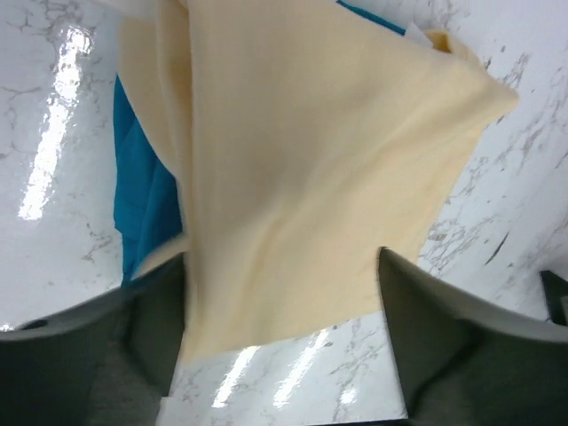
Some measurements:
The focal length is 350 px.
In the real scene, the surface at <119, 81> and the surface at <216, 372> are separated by 27.4cm, point to point.
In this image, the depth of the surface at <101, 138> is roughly 20.7cm.
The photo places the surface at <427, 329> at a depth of 9.7cm.
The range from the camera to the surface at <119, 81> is 19.5cm.
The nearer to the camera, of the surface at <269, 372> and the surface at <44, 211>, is the surface at <44, 211>.
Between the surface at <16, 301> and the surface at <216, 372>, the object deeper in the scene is the surface at <216, 372>.
